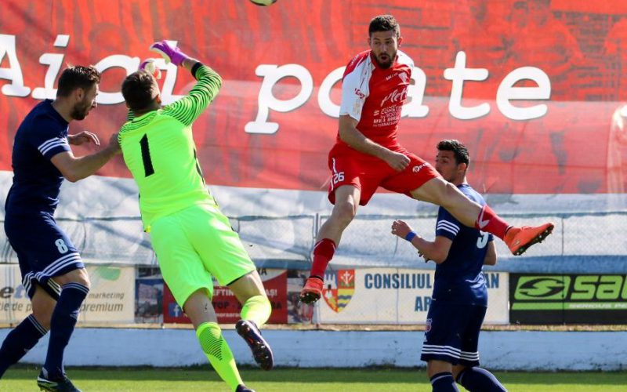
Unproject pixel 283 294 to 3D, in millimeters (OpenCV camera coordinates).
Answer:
(-382, 1245, 25047)

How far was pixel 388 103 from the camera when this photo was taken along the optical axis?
48.0 feet

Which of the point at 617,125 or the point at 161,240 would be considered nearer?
the point at 161,240

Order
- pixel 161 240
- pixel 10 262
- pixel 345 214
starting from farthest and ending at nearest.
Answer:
1. pixel 10 262
2. pixel 345 214
3. pixel 161 240

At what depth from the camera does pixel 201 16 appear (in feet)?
84.3

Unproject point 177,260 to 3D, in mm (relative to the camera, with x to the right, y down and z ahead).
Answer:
(-810, 385, 11789)

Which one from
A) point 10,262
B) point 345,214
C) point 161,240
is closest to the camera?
point 161,240

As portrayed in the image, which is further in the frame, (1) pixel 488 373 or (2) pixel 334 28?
(2) pixel 334 28

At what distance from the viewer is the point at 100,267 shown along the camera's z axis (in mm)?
25000

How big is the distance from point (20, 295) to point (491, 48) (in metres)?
6.78

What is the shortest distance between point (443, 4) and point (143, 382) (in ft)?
22.3

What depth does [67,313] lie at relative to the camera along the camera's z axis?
14492 millimetres

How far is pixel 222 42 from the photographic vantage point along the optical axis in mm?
25594

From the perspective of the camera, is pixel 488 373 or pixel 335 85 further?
pixel 335 85

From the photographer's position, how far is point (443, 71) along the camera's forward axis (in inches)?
1005

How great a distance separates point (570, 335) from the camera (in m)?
24.9

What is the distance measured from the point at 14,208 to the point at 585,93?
1185 centimetres

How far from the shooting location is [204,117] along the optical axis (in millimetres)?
25469

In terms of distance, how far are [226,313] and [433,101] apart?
3.81 metres

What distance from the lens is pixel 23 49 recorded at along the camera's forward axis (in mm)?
25500

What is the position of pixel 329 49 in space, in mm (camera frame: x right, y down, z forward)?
(208, -1904, 25641)

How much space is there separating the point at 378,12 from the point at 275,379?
5.39 m

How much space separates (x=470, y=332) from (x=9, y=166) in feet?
39.6
